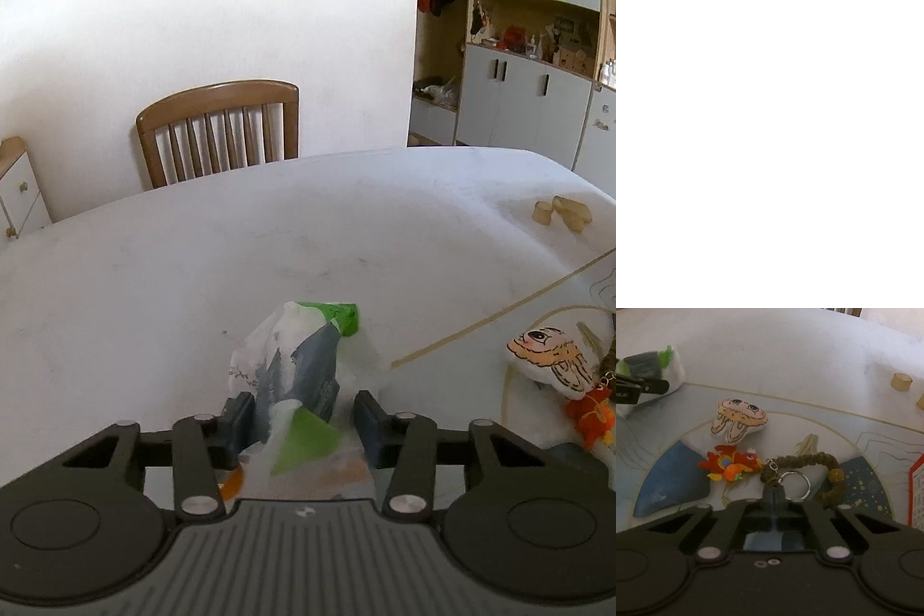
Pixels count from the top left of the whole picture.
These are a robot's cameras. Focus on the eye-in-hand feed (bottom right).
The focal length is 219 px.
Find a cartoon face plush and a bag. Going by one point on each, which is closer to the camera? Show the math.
Cartoon face plush: at (739, 419), depth ≈ 19.9 cm
Bag: at (647, 365), depth ≈ 22.7 cm
Depths: 19.9 < 22.7
Closer to the camera: cartoon face plush
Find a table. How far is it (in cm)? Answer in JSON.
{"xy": [780, 336], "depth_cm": 33.5}
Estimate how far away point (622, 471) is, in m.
0.195
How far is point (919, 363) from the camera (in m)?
0.320
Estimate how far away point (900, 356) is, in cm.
32.4
